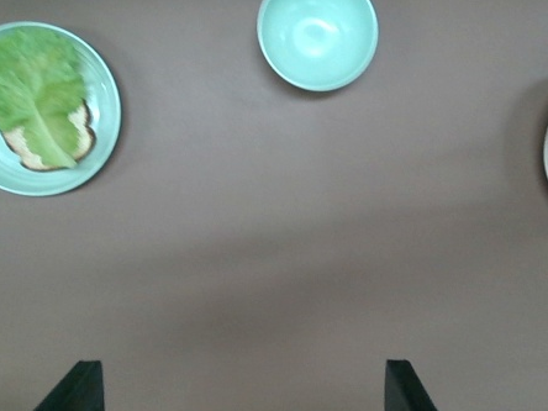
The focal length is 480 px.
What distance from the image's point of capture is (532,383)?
0.644 m

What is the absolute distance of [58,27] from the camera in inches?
22.05

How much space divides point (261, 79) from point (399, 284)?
1.031 ft

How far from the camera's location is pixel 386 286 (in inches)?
24.39

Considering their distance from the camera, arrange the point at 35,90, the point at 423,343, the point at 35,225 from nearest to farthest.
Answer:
the point at 35,90
the point at 35,225
the point at 423,343

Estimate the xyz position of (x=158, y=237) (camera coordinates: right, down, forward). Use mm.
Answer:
(-144, 40, 599)

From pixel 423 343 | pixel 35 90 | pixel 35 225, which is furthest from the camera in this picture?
pixel 423 343

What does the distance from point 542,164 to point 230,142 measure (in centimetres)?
40.4

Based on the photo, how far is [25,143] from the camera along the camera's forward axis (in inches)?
22.06

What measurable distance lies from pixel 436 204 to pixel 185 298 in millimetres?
341

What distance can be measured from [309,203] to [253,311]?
0.155 m

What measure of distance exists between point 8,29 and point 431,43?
1.672 ft

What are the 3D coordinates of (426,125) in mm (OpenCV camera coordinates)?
(193, -102, 601)

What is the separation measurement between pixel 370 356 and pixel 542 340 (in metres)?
0.233

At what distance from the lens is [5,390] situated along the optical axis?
610 millimetres

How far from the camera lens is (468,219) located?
0.616m

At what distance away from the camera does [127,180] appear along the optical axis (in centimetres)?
59.0

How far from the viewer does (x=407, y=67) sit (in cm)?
59.2

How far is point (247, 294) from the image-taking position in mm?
611

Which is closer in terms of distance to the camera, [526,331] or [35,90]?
[35,90]

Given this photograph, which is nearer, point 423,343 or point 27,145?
point 27,145

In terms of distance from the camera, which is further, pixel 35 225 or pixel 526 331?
pixel 526 331

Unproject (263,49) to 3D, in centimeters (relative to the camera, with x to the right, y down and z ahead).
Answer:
(-1.2, -17.8, 54.0)
